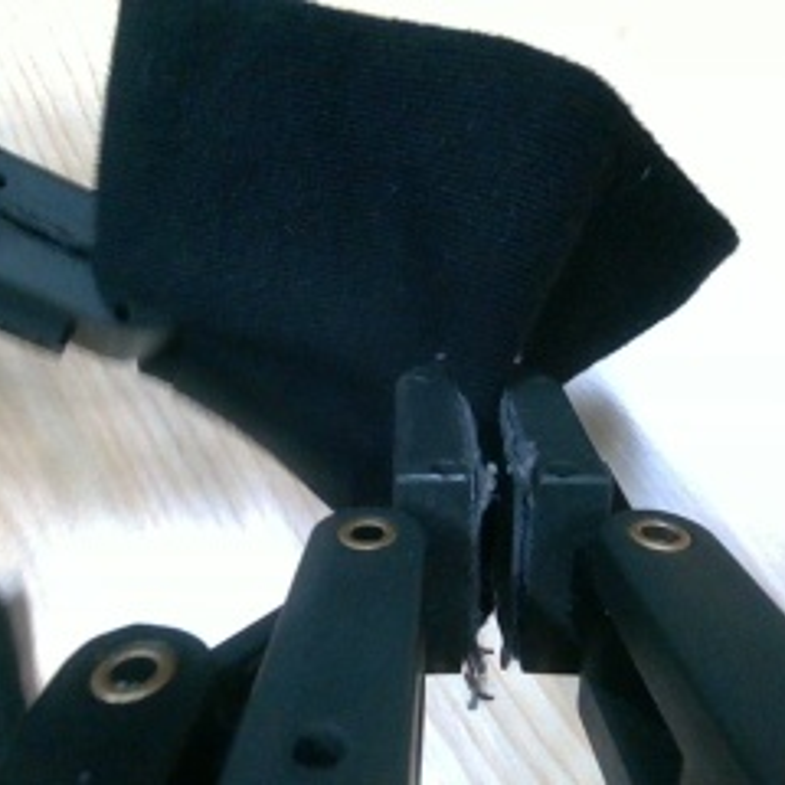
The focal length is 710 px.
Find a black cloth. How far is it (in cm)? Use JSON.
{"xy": [302, 227], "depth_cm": 9.8}
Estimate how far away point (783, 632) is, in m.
0.057
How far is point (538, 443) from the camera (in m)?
0.082
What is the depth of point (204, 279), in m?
0.126
